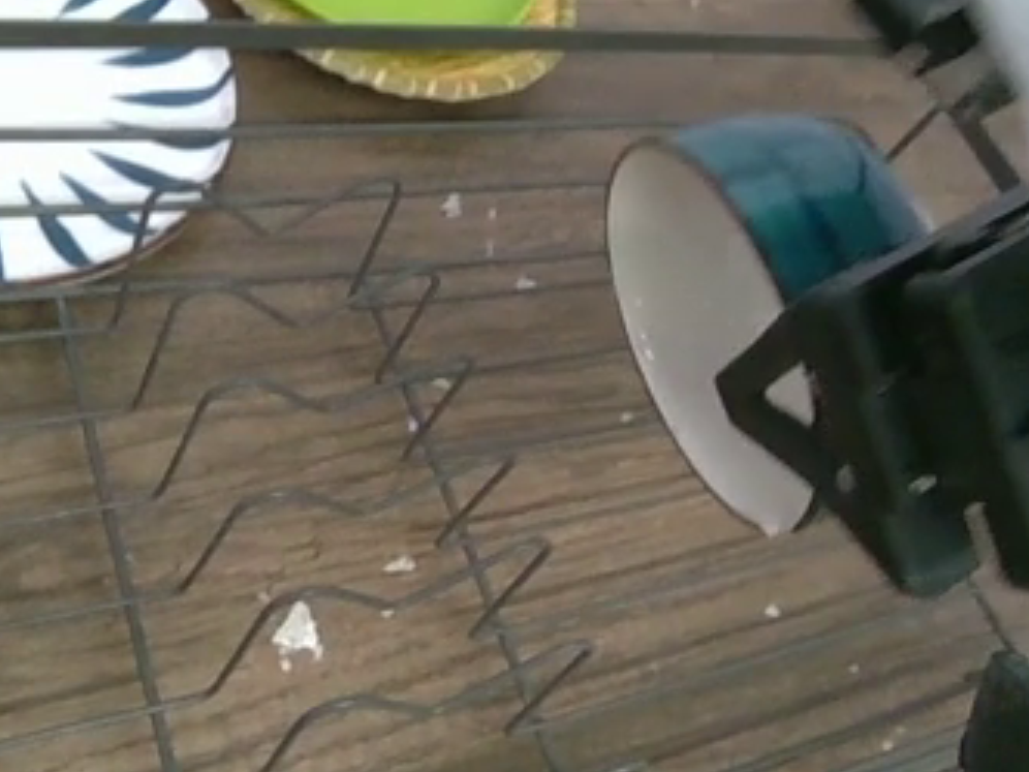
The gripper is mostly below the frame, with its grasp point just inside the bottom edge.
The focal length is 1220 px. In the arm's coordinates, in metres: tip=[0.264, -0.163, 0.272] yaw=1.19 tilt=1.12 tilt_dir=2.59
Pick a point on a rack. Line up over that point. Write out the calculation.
Rack: at (295, 640)
Spot straight below the gripper: below the picture
Error right in the picture ≈ 0.056 m
Error up in the picture ≈ 0.114 m
Picture right, in the arm's axes = (cos(yaw), sin(yaw)) = (cos(1.19), sin(1.19)) = (0.372, 0.928)
Picture up, in the arm's axes = (-sin(yaw), cos(yaw)) = (-0.928, 0.372)
Move = error right · picture right + error up · picture up = 0.056 · (0.372, 0.928) + 0.114 · (-0.928, 0.372) = (-0.085, 0.094) m
Target = tip + move = (0.264, -0.163) + (-0.085, 0.094) = (0.179, -0.069) m
Length of the move = √((-0.085)² + 0.094²) = 0.127 m
Lined up before the move (within 0.02 m)? 0.127 ≥ 0.02, so no
